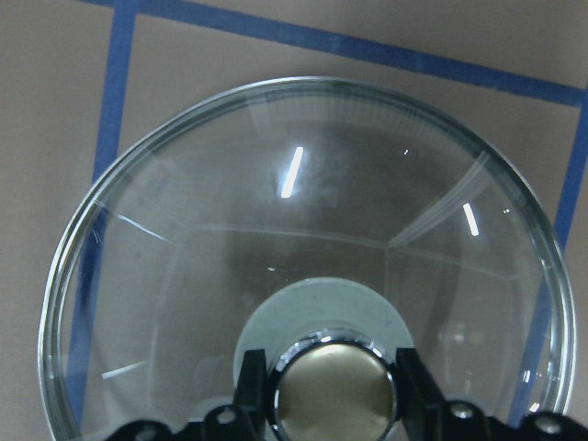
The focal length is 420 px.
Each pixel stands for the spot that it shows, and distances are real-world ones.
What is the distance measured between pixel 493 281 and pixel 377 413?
0.123 metres

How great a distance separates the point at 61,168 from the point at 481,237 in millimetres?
211

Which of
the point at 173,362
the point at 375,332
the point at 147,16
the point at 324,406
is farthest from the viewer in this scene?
the point at 173,362

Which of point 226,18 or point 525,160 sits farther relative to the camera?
point 525,160

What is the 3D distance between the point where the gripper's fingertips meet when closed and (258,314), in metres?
0.036

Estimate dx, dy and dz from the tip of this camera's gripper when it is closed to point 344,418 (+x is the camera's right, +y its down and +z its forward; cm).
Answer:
(0.3, 0.7, -2.1)

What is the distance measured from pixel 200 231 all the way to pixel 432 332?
0.132m

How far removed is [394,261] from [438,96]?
0.086 m

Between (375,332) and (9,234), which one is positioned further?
(9,234)

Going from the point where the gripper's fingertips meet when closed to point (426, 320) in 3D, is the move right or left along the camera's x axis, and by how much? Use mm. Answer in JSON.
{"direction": "right", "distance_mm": 56}

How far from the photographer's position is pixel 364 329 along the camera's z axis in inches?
6.27

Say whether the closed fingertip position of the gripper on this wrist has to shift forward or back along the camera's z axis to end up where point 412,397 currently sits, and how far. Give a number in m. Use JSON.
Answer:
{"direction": "back", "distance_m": 0.030}

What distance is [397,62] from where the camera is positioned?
0.682 feet

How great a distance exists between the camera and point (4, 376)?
20.9 cm

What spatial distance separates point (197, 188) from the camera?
0.205 meters

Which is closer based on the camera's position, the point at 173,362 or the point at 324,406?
the point at 324,406

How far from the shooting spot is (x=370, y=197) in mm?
214

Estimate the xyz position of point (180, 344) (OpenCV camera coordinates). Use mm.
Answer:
(-60, 64, 218)

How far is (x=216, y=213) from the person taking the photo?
0.683 ft

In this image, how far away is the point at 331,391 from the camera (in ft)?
0.459

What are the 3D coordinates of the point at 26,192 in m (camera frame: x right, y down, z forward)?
(-0.127, -0.013, 0.199)

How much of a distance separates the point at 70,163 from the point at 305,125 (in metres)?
0.112

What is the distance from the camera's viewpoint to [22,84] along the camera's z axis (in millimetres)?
192

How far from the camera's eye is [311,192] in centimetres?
21.1

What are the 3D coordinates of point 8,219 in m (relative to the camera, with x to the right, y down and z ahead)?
(-0.136, 0.000, 0.199)

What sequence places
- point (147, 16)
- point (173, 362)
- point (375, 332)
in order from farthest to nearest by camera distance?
point (173, 362) → point (147, 16) → point (375, 332)
